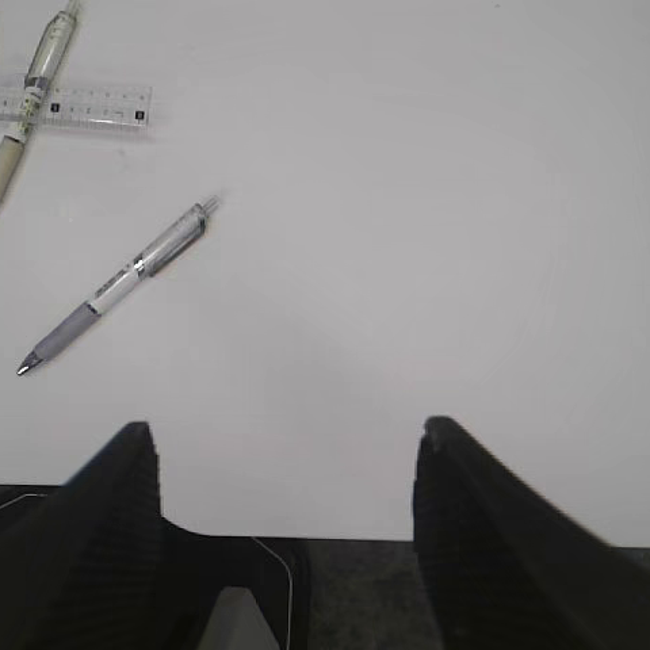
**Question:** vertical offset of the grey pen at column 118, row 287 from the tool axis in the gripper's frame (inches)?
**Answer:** Down by 3.0 in.

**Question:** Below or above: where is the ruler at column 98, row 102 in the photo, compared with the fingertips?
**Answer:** Above.

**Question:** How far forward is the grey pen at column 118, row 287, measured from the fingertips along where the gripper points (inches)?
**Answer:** About 9.7 in.

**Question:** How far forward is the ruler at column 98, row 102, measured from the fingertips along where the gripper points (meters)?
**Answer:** About 0.307 m.

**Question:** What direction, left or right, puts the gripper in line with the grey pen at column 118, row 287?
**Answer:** Left.

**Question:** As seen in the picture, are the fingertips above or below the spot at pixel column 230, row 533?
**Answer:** Above.

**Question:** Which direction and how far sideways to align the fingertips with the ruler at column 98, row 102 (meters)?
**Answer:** Left by 0.102 m.

